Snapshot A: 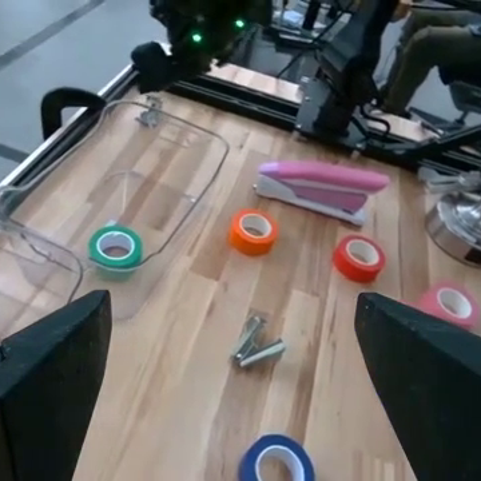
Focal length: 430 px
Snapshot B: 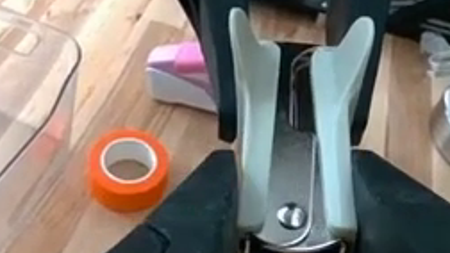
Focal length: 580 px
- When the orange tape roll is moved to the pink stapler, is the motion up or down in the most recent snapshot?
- up
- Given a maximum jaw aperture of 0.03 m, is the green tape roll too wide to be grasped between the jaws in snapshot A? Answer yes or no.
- yes
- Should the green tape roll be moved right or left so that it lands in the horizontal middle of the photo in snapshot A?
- right
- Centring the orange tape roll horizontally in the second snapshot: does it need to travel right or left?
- right
